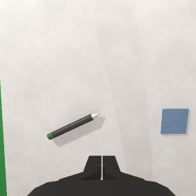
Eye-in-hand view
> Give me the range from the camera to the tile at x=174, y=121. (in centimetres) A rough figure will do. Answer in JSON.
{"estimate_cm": 41}
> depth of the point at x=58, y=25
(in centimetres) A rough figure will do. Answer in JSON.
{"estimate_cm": 41}
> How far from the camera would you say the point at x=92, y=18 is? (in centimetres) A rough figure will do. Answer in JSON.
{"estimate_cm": 41}
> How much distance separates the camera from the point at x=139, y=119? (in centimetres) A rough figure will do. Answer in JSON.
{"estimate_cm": 42}
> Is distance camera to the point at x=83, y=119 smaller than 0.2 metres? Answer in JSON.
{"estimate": false}
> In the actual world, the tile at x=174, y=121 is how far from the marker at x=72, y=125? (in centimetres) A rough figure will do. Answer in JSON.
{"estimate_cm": 25}
